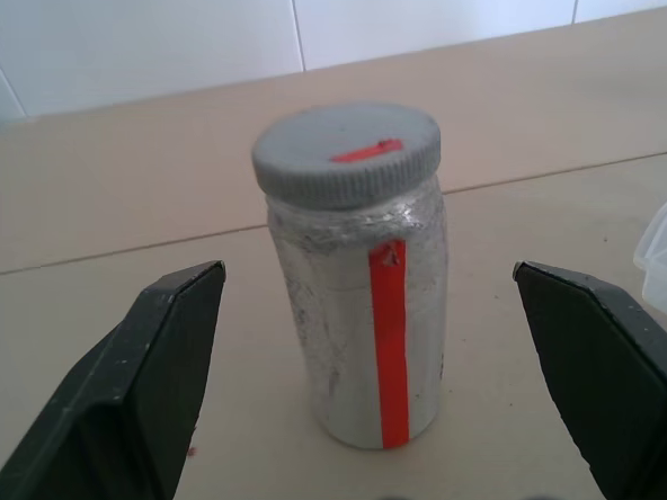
the jar located at x=352, y=349 z distance from camera (centimeters): 13.6
more remote of the spot at pixel x=358, y=36 and the spot at pixel x=392, y=280: spot at pixel x=358, y=36
depth reading for the spot at pixel x=583, y=404 (centimeters): 7.7
depth offset the spot at pixel x=579, y=195 relative to the spot at pixel x=3, y=467 (centimeters): 23.5
the spot at pixel x=416, y=371 distance from lens (centimeters): 14.7
range to the spot at pixel x=177, y=400 (centimeters): 7.1
range the spot at pixel x=358, y=36 to the jar located at x=352, y=349 (centimeters): 57.9
